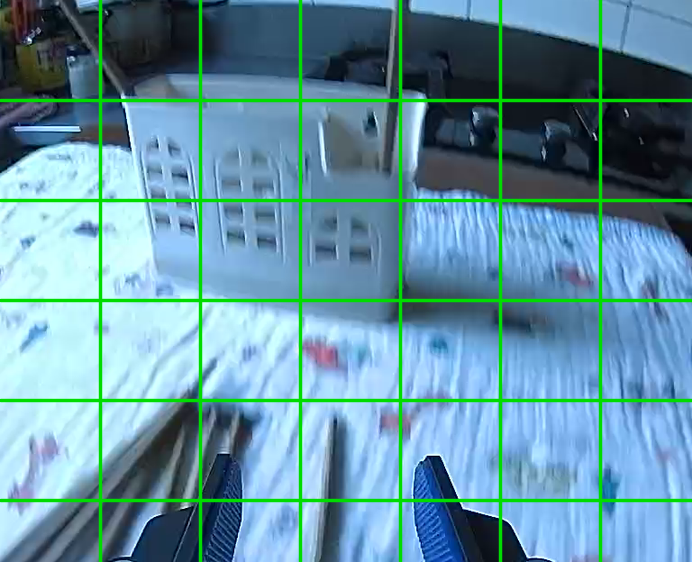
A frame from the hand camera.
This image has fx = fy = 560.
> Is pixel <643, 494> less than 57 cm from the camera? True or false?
true
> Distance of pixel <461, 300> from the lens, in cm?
40.4
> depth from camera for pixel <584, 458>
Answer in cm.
28.2
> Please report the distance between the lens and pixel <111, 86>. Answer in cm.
94.6
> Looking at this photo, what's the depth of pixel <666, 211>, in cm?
63.5
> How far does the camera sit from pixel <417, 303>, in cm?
39.6
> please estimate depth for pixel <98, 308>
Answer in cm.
37.5
